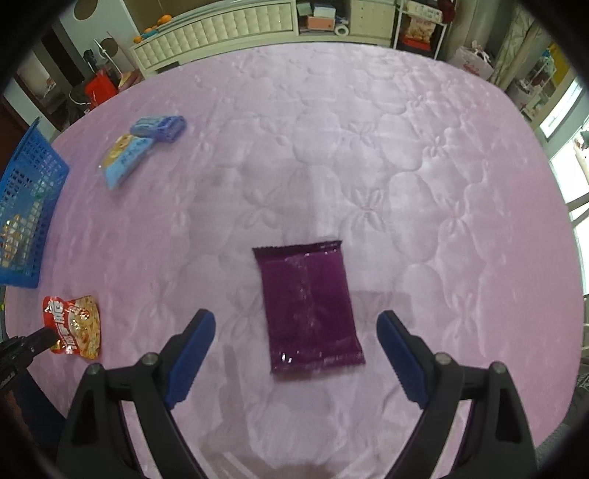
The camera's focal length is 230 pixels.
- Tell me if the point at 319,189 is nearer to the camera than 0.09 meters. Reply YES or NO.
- NO
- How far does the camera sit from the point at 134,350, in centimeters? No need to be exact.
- 13 centimeters
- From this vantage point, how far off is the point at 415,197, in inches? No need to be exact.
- 6 inches
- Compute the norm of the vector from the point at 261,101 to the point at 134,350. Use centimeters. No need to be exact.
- 26 centimeters
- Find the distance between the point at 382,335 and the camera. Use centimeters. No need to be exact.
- 10 centimeters
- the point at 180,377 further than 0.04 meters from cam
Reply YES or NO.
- YES
